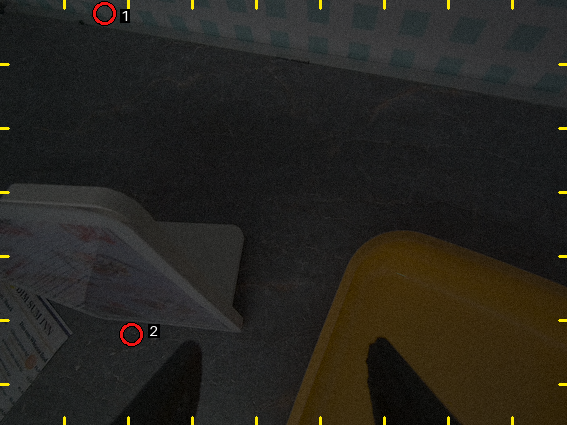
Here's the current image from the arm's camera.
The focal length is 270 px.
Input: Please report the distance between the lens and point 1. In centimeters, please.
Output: 48.6
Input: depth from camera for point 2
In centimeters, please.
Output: 30.2
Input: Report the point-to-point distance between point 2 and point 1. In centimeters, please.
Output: 52.4
